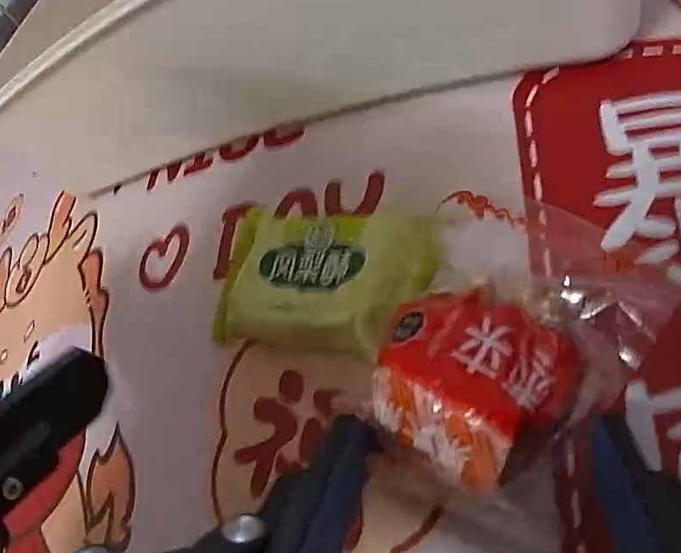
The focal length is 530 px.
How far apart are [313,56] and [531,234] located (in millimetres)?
96

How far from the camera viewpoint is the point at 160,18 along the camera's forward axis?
15.7 centimetres

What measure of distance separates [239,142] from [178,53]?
6.0 cm

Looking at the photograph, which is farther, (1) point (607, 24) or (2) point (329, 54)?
(2) point (329, 54)

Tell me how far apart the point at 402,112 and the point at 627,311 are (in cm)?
11.0

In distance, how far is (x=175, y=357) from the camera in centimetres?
19.2

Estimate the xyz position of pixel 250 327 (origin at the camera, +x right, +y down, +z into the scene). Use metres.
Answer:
(-0.028, 0.015, 0.163)

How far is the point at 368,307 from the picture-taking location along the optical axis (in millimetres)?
141

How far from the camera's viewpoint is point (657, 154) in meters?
0.136

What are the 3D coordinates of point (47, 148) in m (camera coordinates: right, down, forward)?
(-0.150, -0.061, 0.229)

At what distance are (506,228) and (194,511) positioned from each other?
0.136 m

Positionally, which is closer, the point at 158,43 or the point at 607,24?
the point at 607,24

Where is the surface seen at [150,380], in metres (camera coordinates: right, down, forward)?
(-0.076, 0.039, 0.194)

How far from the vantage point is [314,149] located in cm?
20.2

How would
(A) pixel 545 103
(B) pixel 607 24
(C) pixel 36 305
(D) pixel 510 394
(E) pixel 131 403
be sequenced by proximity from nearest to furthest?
(D) pixel 510 394 → (B) pixel 607 24 → (A) pixel 545 103 → (E) pixel 131 403 → (C) pixel 36 305

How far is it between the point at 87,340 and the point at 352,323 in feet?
0.489

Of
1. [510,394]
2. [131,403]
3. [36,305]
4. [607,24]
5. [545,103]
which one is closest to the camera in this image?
[510,394]

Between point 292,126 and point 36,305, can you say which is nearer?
point 292,126

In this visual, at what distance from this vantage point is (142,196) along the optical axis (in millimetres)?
249

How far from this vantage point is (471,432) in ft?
0.331

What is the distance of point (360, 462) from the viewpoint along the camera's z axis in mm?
109

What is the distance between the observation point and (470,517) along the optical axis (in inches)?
4.78

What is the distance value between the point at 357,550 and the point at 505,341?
73 millimetres
